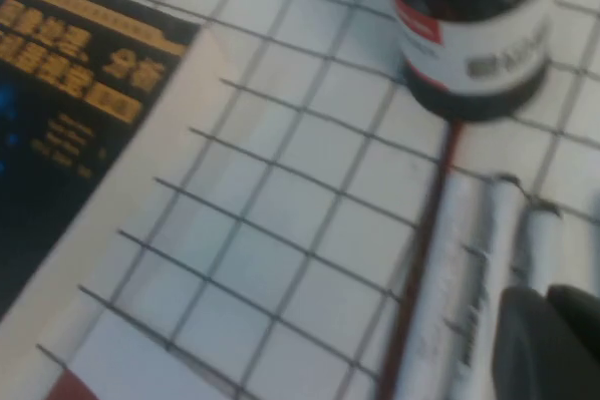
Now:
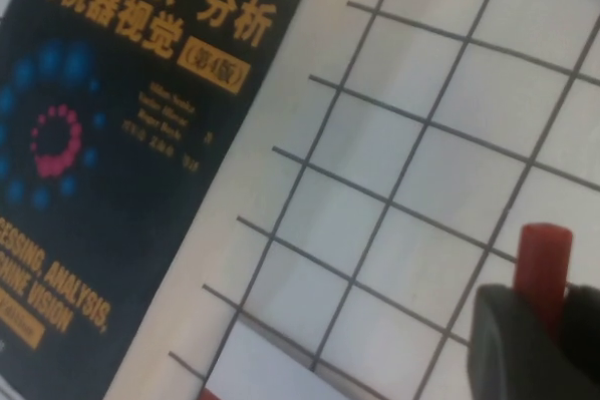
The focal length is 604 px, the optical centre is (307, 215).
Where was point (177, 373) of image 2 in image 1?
[40, 361]
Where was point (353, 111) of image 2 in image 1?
[220, 155]
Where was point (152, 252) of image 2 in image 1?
[37, 244]
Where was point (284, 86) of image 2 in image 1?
[169, 132]
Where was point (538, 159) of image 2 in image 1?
[347, 191]
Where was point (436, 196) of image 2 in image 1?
[276, 215]
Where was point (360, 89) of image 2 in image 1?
[226, 139]
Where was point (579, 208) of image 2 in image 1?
[371, 223]
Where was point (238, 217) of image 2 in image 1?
[119, 230]
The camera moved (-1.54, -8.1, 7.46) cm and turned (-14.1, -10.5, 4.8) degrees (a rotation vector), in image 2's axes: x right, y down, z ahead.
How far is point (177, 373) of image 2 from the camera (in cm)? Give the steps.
In image 1: (40, 361)
Lens distortion: small
Corrected for the turn = (40, 361) rotated by (14.1, 10.5, -4.8) degrees = (176, 221)
Disparity in y = 221 − 373 = -152 px
Pixels from centre = 221 − 215 = 6 px
Depth = (focal length × move down − pixels from centre × move ahead) / disparity = (604 × (-8.1) − 6 × 7.46) / (-152) = (-4892.4 − 44.76) / (-152) = -4937.16 / (-152) = 32.5 cm
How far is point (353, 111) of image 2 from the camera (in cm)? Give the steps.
In image 1: (220, 155)
Lens distortion: small
Corrected for the turn = (220, 155) rotated by (14.1, 10.5, -4.8) degrees = (319, 2)
Disparity in y = 2 − 111 = -109 px
Pixels from centre = 2 − 215 = -213 px
Depth = (focal length × move down − pixels from centre × move ahead) / disparity = (604 × (-8.1) − (-213) × 7.46) / (-109) = (-4892.4 − (-1588.98)) / (-109) = -3303.42 / (-109) = 30.3 cm
